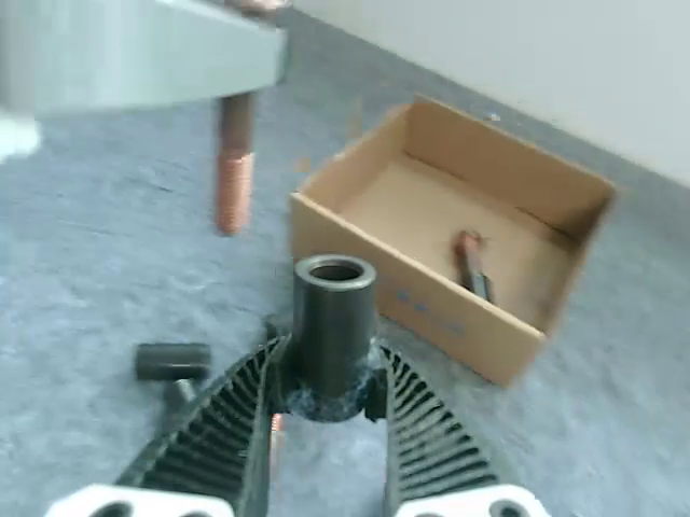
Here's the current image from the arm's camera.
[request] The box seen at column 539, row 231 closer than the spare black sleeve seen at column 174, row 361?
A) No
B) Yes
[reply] A
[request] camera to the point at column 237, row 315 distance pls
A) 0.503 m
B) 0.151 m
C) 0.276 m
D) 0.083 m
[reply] C
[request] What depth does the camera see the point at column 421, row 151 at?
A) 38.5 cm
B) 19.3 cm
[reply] A
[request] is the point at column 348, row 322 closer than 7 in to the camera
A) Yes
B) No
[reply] A
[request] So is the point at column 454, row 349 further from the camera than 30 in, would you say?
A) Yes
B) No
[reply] B
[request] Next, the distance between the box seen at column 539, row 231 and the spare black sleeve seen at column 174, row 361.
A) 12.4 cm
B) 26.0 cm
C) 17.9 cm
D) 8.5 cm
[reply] B
